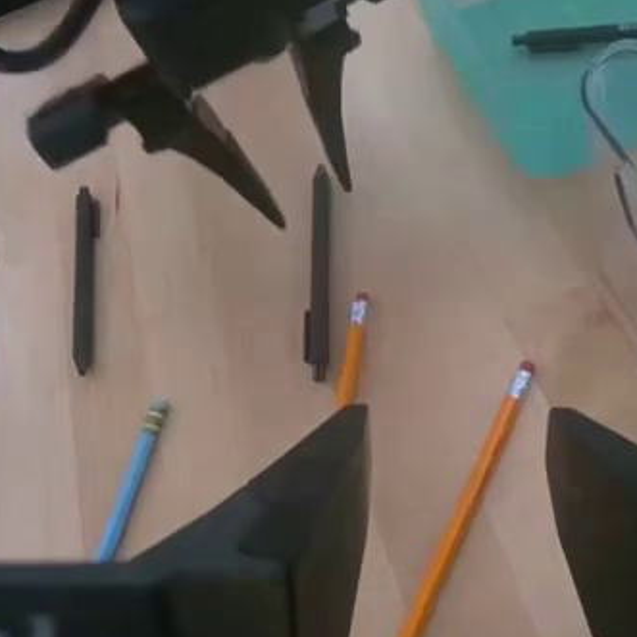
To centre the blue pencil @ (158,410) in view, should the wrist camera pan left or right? Left
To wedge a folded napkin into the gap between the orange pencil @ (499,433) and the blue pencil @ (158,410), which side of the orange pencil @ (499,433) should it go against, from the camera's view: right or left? Left
